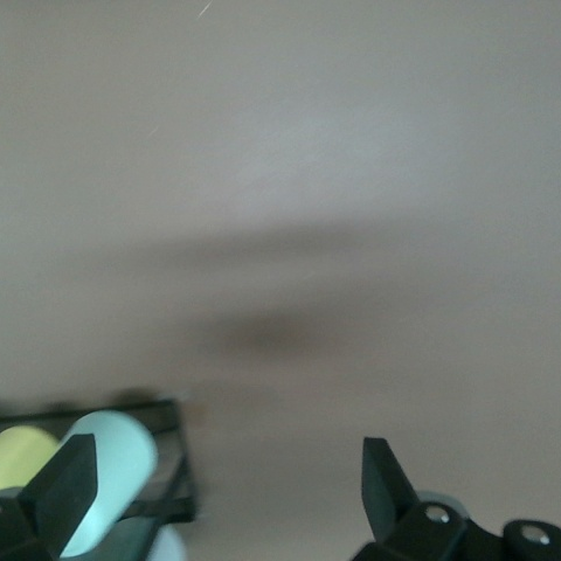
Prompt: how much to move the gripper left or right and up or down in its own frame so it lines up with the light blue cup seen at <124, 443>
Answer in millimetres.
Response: left 97 and down 89

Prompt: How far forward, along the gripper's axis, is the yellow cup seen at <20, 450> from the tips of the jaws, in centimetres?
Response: 18.6

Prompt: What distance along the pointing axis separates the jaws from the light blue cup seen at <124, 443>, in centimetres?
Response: 18.2

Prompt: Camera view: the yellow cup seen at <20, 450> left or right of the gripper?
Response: left

